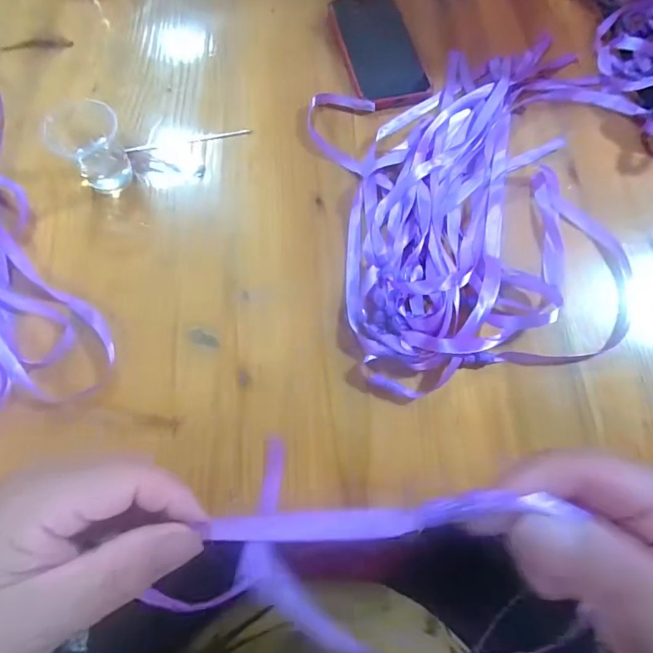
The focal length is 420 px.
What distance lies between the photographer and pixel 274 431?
0.907ft

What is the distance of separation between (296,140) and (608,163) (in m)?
0.27

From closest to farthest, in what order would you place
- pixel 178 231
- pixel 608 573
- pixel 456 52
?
pixel 608 573 < pixel 178 231 < pixel 456 52

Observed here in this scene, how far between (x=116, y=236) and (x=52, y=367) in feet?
0.34

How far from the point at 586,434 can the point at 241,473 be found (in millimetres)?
228

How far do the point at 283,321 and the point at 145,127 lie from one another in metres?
0.21

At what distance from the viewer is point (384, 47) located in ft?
1.29

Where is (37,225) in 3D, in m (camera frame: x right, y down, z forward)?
(-0.221, -0.077, 0.314)

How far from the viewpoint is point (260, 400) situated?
11.16 inches

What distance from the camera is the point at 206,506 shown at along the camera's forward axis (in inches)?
10.11

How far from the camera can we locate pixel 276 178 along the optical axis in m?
0.34

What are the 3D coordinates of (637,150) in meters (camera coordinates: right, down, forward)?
(0.274, -0.156, 0.374)

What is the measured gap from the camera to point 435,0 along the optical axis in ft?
1.39

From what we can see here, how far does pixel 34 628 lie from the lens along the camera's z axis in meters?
0.14

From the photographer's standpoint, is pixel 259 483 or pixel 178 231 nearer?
pixel 259 483

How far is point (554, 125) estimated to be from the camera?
378 millimetres

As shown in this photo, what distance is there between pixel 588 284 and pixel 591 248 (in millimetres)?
31

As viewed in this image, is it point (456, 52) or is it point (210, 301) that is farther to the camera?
point (456, 52)

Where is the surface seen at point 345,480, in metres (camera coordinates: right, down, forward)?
(0.012, 0.096, 0.268)

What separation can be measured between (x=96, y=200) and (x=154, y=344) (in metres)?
0.13

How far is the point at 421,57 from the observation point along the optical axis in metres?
0.39

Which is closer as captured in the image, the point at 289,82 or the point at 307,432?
the point at 307,432

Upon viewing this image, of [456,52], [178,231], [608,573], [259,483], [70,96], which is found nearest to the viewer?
[608,573]
